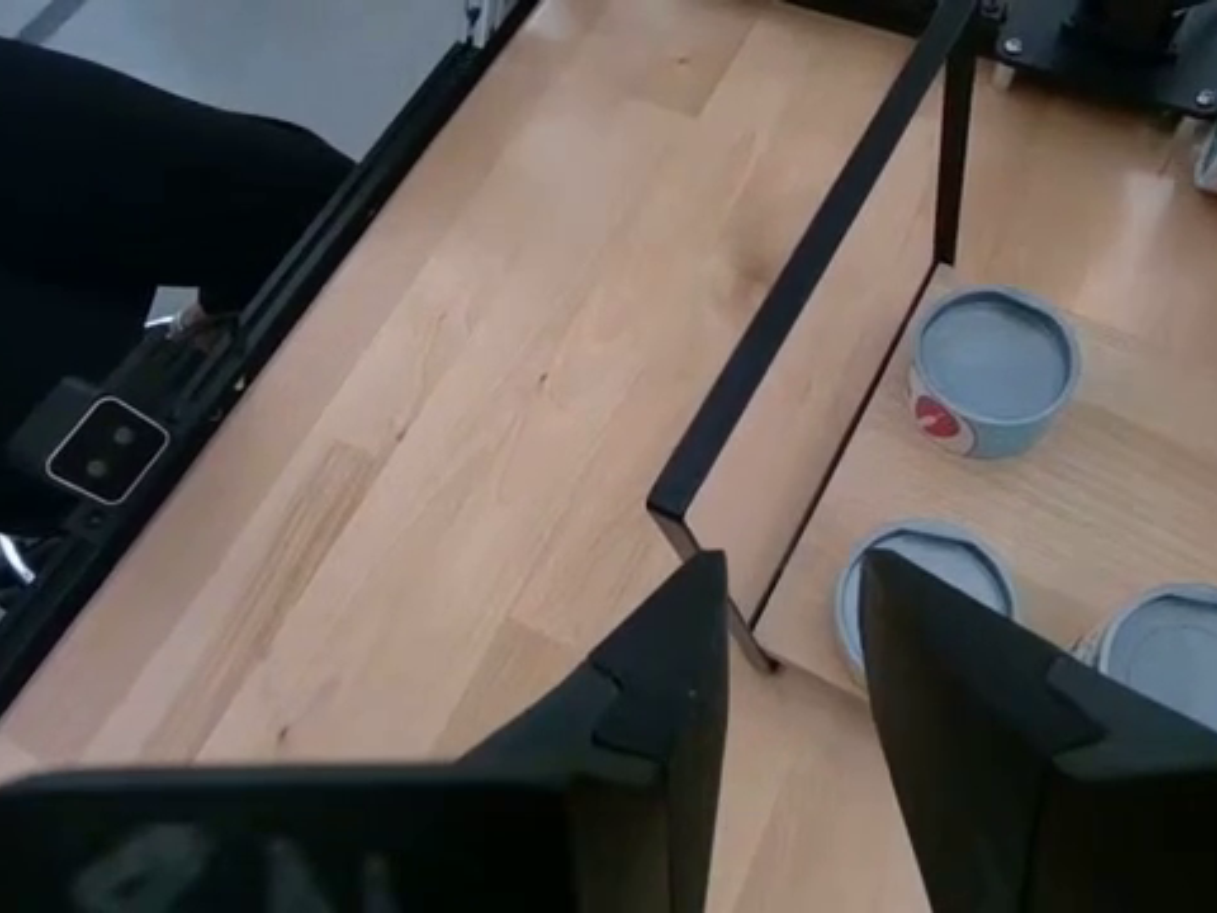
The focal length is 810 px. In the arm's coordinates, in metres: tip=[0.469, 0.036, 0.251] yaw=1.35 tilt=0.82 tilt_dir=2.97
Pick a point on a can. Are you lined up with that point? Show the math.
Can: at (1192, 645)
Going straight down, the gripper lands at: (784, 771)
Error right in the picture ≈ 0.129 m
Error up in the picture ≈ 0.029 m
Picture right, in the arm's axes = (cos(yaw), sin(yaw)) = (cos(1.35), sin(1.35)) = (0.219, 0.976)
Picture up, in the arm's axes = (-sin(yaw), cos(yaw)) = (-0.976, 0.219)
Move = error right · picture right + error up · picture up = 0.129 · (0.219, 0.976) + 0.029 · (-0.976, 0.219) = (0.000, 0.132) m
Goal = tip + move = (0.469, 0.036) + (0.000, 0.132) = (0.469, 0.168) m
Distance to move = √(0.000² + 0.132²) = 0.132 m
Lined up (within 0.02 m)? 0.132 ≥ 0.02, so no
